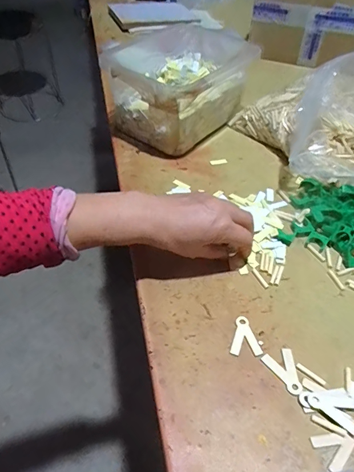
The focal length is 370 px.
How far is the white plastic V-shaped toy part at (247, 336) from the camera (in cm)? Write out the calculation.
Edge pixels: (238, 316), (238, 355)
Real size ≈ 4.1 cm
Apparent size = 355 − 316 = 39 px
Distance from the camera = focal length × real size ÷ apparent size = 370 × 4.1 ÷ 39 = 38.9 cm
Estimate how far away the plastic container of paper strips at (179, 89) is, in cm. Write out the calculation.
Edge pixels: (98, 56), (259, 55)
Real size ≈ 27.7 cm
Apparent size = √((259 − 98)² + (56 − 55)²) = 161 px
Distance from the camera = focal length × real size ÷ apparent size = 370 × 27.7 ÷ 161 = 63.7 cm
